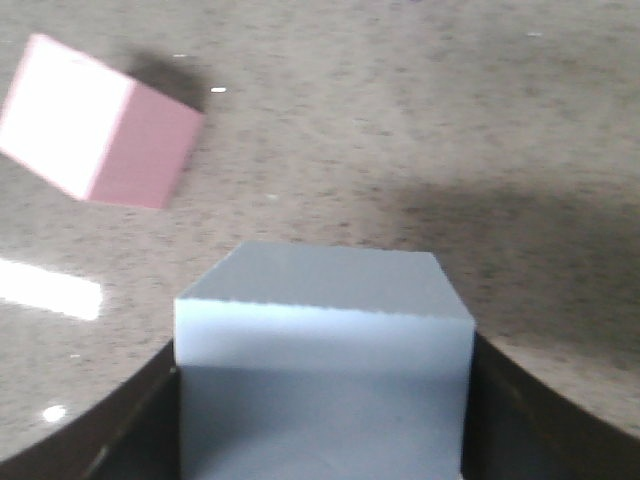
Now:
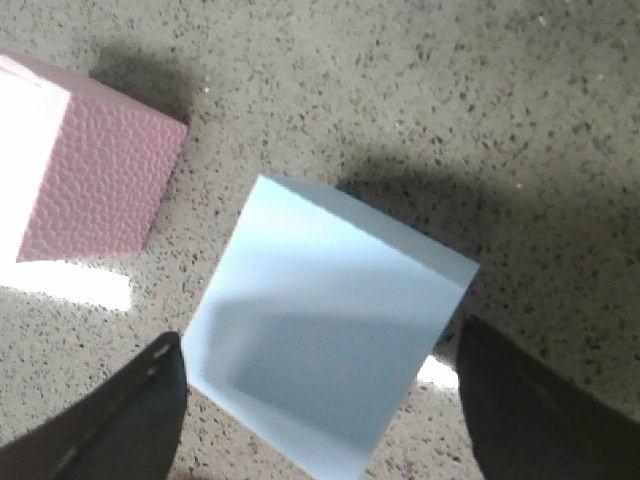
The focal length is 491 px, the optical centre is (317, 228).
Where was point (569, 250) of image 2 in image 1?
[471, 208]
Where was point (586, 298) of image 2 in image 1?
[481, 240]
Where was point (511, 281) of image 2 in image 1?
[433, 230]
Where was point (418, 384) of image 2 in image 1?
hidden
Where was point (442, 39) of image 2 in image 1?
[392, 62]
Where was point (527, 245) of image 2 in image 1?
[444, 205]
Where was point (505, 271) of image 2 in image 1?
[430, 223]
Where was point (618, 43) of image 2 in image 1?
[506, 70]
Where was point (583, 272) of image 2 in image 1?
[480, 223]
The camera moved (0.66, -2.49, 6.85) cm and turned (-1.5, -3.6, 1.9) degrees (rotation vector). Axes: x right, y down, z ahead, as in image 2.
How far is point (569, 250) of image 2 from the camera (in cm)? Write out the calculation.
In image 1: (471, 208)
Lens distortion: small
Corrected for the turn = (471, 208) rotated by (1.5, 3.6, -1.9) degrees = (505, 189)
Disparity in x = 505 − 569 = -64 px
Pixels from centre = 505 − 317 = 188 px
Depth = (focal length × move right − pixels from centre × move ahead) / disparity = (491 × 0.66 − 188 × 6.85) / (-64) = (324.06 − 1287.8) / (-64) = -963.74 / (-64) = 15.1 cm
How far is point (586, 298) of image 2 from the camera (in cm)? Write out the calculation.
In image 1: (481, 240)
Lens distortion: small
Corrected for the turn = (481, 240) rotated by (1.5, 3.6, -1.9) degrees = (516, 221)
Disparity in y = 221 − 298 = -77 px
Pixels from centre = 221 − 228 = -7 px
Depth = (focal length × move down − pixels from centre × move ahead) / disparity = (491 × (-2.49) − (-7) × 6.85) / (-77) = (-1222.59 − (-47.95)) / (-77) = -1174.64 / (-77) = 15.3 cm
